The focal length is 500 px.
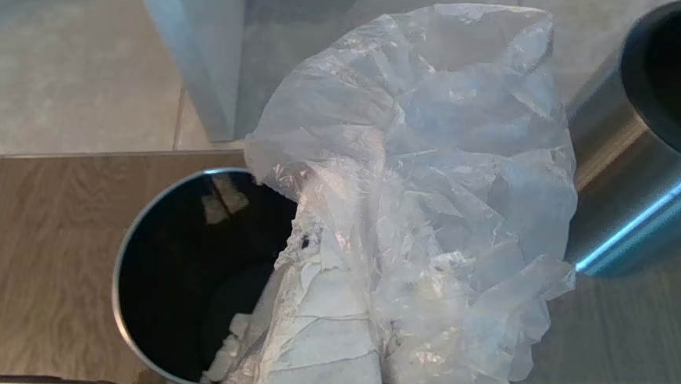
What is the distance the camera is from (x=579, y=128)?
632mm

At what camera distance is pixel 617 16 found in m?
0.959

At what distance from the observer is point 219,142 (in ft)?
2.737

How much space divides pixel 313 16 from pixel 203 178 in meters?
0.585

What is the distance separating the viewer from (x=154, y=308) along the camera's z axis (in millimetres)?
513

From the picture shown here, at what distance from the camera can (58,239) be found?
76.3 cm

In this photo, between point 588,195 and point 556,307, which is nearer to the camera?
point 588,195

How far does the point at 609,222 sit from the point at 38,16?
1.057m

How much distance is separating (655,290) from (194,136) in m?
0.755

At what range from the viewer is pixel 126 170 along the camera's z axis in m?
0.815

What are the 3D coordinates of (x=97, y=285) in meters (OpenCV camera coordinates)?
(-0.368, 0.140, 0.733)

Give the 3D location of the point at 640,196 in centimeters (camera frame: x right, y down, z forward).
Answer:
(33.2, 0.6, 57.1)

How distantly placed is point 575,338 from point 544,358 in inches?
2.21

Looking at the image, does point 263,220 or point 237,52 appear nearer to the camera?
point 263,220

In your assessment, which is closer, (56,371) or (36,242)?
(56,371)

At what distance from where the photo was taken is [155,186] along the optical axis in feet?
2.637

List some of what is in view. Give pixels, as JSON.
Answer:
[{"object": "trash bag", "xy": [430, 159]}]

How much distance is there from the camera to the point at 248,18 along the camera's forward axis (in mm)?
957
